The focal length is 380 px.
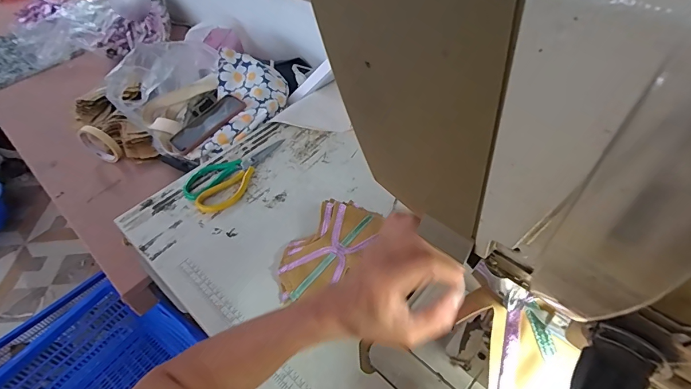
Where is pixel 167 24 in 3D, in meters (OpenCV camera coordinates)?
(-0.541, -0.517, 1.155)

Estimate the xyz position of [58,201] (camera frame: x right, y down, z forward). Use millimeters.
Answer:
(-588, 14, 779)

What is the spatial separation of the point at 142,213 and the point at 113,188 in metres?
0.23

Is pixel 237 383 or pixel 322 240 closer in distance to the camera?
pixel 237 383

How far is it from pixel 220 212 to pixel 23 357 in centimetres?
50.5

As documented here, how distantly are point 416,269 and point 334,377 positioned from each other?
0.24 metres

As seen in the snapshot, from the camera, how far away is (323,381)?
0.43 m

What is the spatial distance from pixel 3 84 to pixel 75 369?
32.15 inches

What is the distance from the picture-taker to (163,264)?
0.54 m

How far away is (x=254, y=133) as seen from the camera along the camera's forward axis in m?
0.73

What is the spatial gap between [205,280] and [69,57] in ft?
3.36

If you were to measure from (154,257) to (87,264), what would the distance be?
44.75 inches

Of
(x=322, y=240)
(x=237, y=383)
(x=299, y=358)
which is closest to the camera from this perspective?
(x=237, y=383)

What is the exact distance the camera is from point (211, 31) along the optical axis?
38.68 inches

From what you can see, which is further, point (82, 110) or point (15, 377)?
point (82, 110)

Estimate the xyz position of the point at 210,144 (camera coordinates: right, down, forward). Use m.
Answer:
(-0.255, -0.094, 0.718)

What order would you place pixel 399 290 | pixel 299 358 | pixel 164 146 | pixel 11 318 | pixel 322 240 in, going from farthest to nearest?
1. pixel 11 318
2. pixel 164 146
3. pixel 322 240
4. pixel 299 358
5. pixel 399 290

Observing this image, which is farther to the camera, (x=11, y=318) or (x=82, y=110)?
(x=11, y=318)

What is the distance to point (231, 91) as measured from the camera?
79.7 centimetres

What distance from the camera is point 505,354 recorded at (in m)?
0.27

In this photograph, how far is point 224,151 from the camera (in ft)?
2.31

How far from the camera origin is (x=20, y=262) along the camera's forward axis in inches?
57.31

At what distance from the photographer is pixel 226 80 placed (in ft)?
2.62
